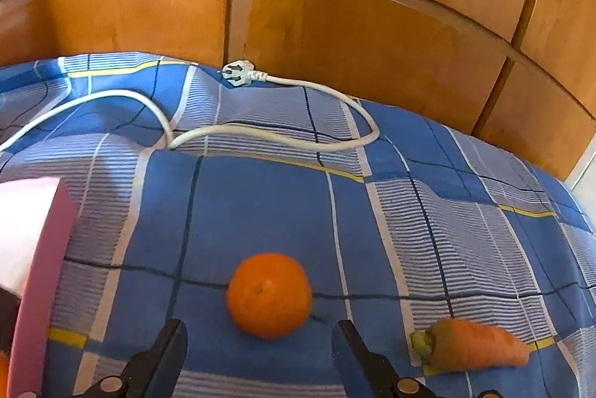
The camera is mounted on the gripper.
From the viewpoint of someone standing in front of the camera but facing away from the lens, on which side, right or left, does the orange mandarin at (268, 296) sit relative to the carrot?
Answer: left
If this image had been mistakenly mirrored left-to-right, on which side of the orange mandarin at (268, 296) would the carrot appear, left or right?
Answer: left
